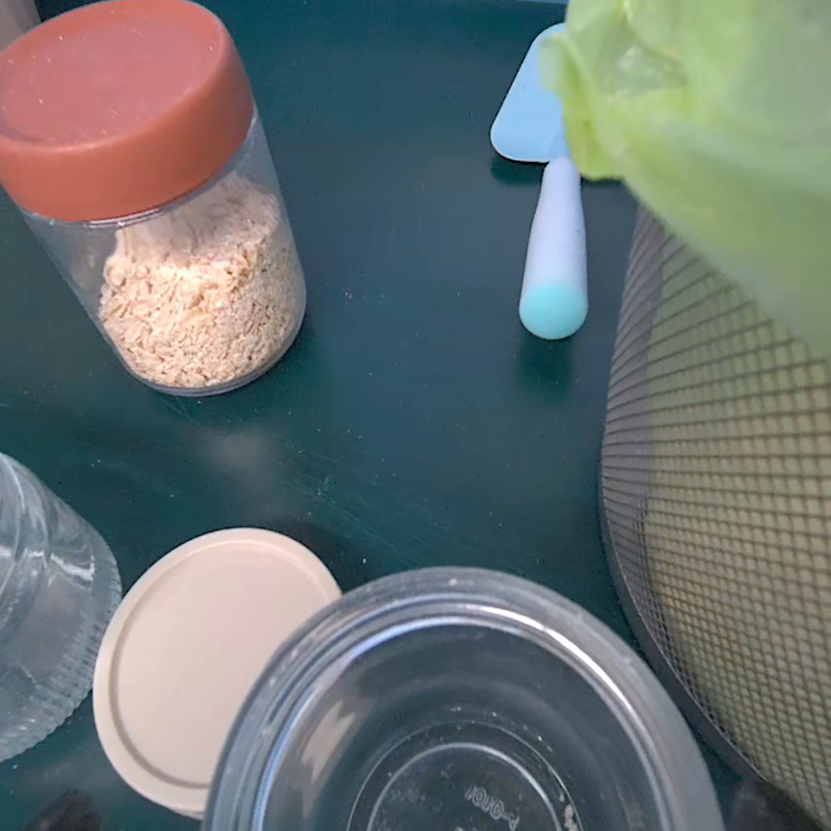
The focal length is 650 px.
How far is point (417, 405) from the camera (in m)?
0.264
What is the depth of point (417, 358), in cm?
27.7
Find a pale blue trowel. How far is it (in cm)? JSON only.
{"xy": [528, 124], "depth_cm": 33.6}
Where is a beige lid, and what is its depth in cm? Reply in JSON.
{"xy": [201, 627], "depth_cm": 20.8}
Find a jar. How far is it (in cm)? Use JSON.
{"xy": [118, 128], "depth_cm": 18.1}
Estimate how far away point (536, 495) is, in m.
0.238
